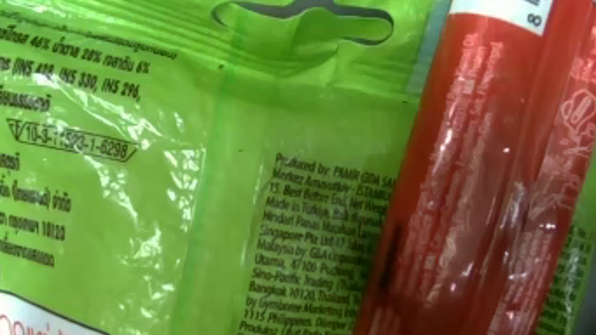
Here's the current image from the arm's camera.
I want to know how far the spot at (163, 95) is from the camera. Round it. ~4 in.
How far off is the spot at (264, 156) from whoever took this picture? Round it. ~4 in.
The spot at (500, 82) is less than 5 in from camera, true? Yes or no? Yes.
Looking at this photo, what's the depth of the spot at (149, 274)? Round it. ~4 in.
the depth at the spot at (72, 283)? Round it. ~4 in.
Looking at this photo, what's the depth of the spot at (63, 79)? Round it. ~4 in.
